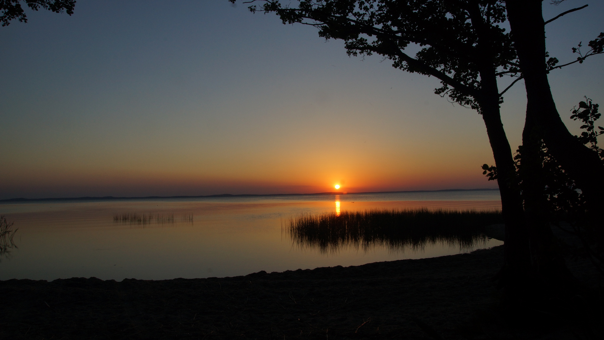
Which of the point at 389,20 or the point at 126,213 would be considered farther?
the point at 126,213

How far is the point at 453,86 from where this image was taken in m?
5.34

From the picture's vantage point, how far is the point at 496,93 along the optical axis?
17.0ft

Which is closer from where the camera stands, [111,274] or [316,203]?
[111,274]

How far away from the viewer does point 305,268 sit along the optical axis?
35.2 feet

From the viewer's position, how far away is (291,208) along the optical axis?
46.1 m

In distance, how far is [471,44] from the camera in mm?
5801

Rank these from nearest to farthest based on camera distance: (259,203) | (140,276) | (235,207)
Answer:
(140,276) < (235,207) < (259,203)

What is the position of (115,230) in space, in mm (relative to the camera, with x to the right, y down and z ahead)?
(-11207, 3644, 20719)

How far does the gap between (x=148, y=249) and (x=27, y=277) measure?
4613 millimetres

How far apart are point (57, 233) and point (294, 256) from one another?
14532 millimetres

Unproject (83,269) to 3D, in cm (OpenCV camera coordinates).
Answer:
(-710, 321, 1119)

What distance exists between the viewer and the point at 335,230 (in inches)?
663

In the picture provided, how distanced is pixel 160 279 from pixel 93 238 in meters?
9.87

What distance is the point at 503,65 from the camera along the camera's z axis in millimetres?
6508

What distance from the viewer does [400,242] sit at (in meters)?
15.2

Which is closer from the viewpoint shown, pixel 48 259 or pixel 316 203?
pixel 48 259

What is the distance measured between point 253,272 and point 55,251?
9312 mm

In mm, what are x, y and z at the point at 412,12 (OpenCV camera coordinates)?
(1843, -2623, 5746)

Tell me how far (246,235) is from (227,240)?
1.96 metres

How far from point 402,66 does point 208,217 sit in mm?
25918

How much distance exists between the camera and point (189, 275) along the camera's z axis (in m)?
10.2

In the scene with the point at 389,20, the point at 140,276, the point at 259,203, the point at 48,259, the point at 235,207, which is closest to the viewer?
the point at 389,20
